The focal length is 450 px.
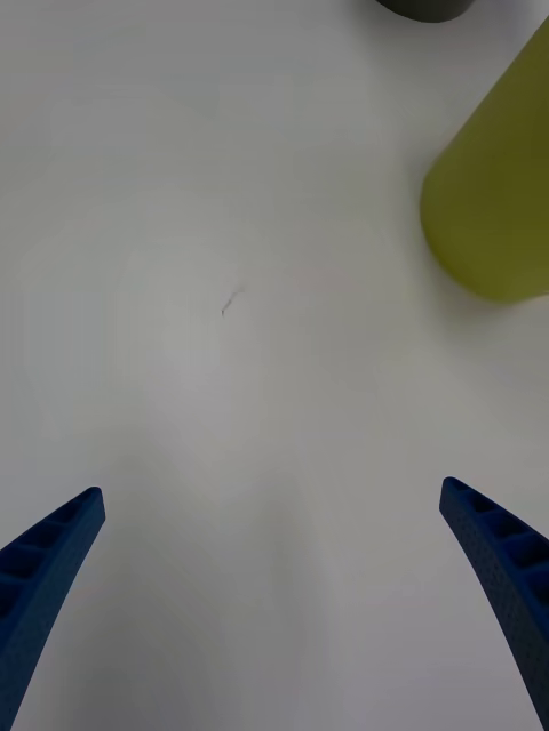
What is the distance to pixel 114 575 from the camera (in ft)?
0.932

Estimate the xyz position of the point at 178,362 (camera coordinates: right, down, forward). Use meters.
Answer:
(-0.064, -0.004, 0.319)

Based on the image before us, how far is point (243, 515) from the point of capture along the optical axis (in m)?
0.314

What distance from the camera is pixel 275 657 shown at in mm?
304

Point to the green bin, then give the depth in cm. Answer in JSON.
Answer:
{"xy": [498, 207], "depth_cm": 30.9}

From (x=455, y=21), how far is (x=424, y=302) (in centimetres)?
29.5

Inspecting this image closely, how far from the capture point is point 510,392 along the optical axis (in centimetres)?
38.9

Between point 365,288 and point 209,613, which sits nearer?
point 209,613

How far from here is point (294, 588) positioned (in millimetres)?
316

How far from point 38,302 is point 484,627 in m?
0.412

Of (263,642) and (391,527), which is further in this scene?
(391,527)

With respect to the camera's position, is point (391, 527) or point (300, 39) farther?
point (300, 39)

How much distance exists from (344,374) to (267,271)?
0.101 metres

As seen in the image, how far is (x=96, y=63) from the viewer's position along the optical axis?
33.7 centimetres

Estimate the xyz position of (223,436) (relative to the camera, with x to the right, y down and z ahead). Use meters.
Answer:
(-0.033, 0.048, 0.319)

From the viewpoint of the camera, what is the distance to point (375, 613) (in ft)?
1.081

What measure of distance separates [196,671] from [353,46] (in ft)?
1.711

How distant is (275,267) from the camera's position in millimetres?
352
